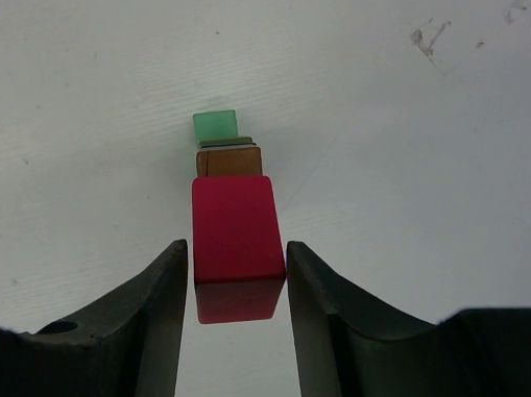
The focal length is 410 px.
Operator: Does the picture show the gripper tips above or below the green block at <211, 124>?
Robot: below
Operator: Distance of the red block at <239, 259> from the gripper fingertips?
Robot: roughly 1.4 cm
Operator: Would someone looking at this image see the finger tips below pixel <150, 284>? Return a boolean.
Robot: false
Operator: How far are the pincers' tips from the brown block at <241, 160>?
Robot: roughly 4.7 cm
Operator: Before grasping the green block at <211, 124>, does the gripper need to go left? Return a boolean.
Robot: true
